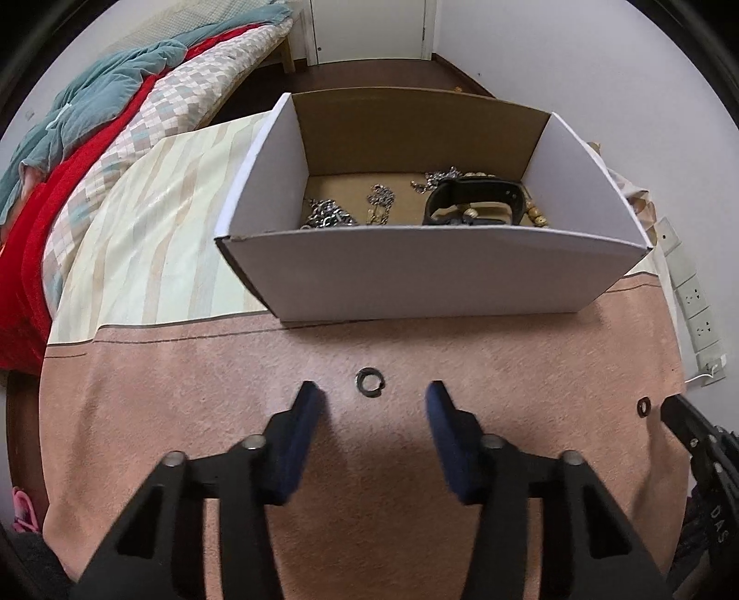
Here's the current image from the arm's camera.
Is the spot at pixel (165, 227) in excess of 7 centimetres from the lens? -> yep
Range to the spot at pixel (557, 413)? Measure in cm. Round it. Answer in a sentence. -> The camera is separated from the spot at pixel (557, 413) by 12 centimetres.
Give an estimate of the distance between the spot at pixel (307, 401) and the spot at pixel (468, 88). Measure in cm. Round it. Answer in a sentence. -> The direct distance between the spot at pixel (307, 401) and the spot at pixel (468, 88) works out to 188 centimetres.
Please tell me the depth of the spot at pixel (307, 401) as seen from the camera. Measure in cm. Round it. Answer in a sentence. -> The range from the camera to the spot at pixel (307, 401) is 11 centimetres.
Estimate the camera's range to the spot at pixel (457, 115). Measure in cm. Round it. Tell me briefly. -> The depth of the spot at pixel (457, 115) is 14 centimetres.
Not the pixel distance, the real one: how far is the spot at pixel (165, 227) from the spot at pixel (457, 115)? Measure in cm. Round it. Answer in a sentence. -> The Euclidean distance from the spot at pixel (165, 227) to the spot at pixel (457, 115) measures 23 centimetres.
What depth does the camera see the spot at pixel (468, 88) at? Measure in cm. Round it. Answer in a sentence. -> The spot at pixel (468, 88) is at a depth of 122 centimetres.
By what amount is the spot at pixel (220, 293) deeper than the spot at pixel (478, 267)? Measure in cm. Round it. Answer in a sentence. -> From the viewpoint, the spot at pixel (220, 293) is farther than the spot at pixel (478, 267) by approximately 5 centimetres.
